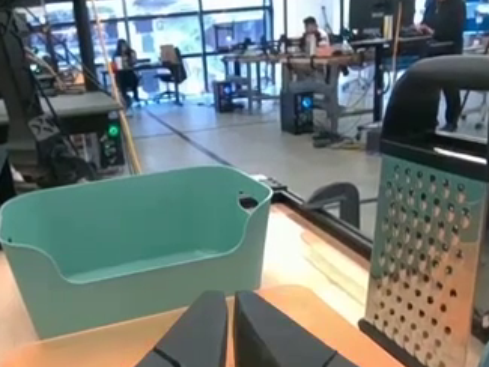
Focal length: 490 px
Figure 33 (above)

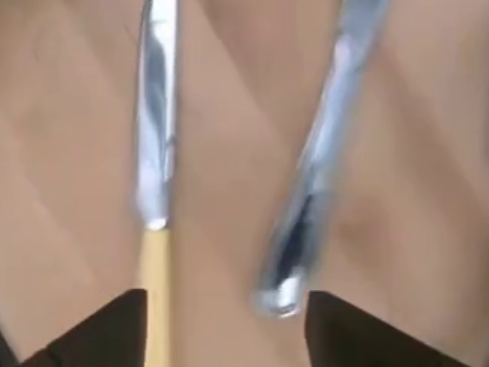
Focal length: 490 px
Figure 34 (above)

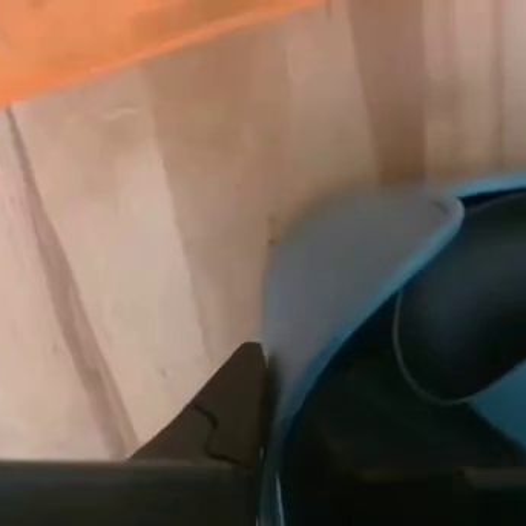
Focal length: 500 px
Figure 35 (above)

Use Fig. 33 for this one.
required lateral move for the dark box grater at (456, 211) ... right
